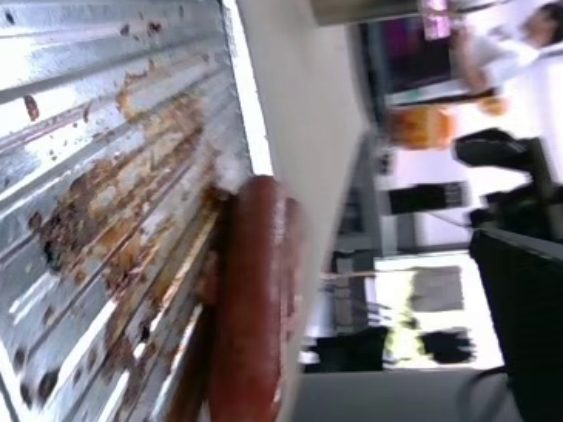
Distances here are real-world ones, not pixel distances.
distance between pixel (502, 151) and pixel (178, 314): 32 centimetres
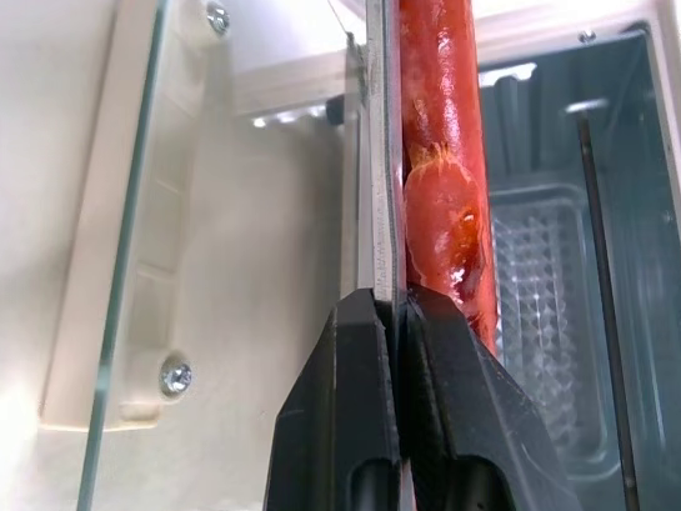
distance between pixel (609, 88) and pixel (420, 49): 22 centimetres
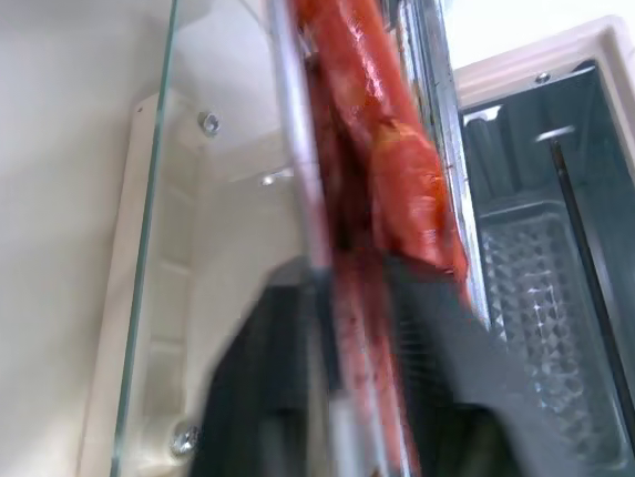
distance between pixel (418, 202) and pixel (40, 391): 12 centimetres
